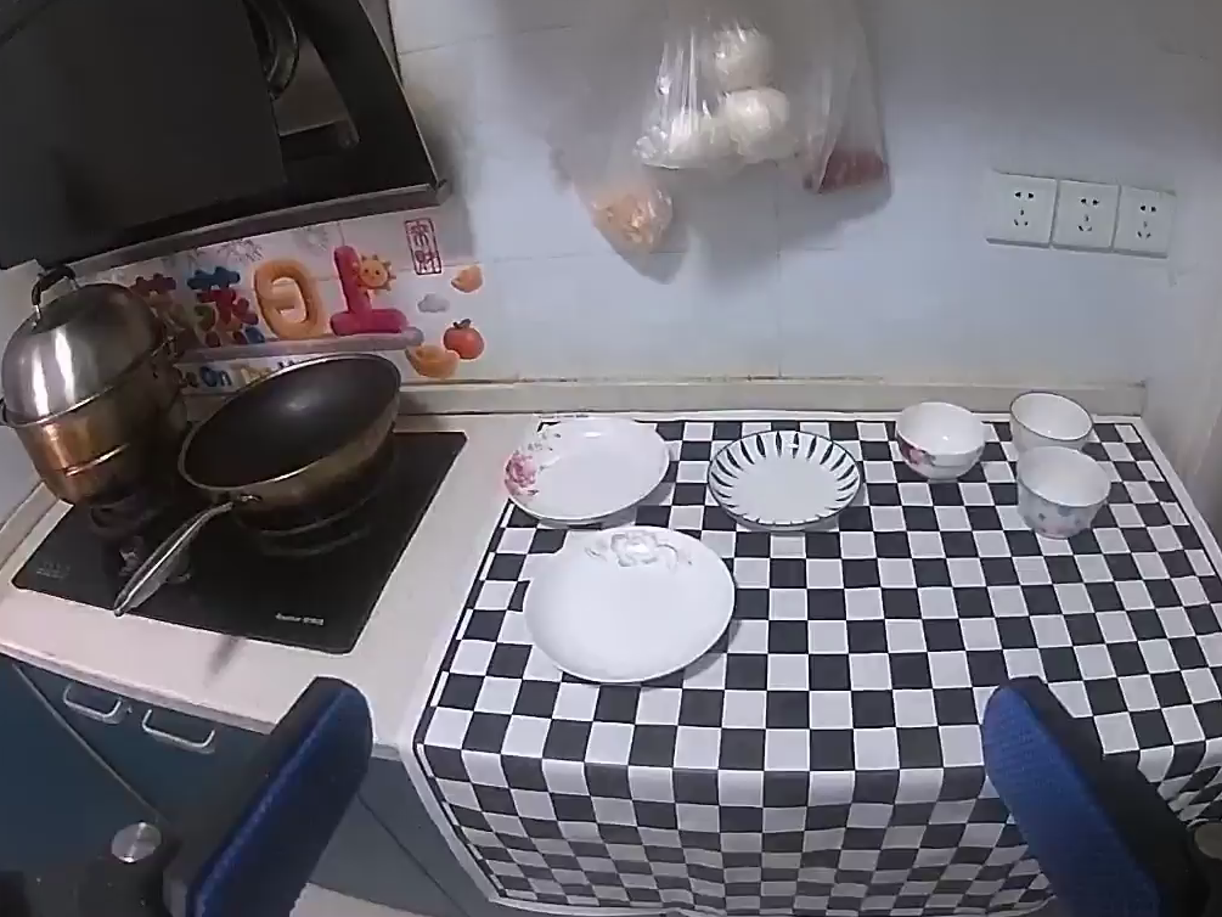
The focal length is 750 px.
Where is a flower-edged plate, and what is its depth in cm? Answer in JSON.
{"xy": [587, 468], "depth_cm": 94.4}
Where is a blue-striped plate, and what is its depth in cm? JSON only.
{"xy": [786, 480], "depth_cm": 89.5}
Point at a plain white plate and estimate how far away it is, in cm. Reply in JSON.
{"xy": [630, 620], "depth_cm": 72.5}
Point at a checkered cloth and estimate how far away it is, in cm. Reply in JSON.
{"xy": [865, 673], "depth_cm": 66.2}
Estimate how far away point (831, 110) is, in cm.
71.4
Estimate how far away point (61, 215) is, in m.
0.680
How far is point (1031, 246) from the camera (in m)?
0.822
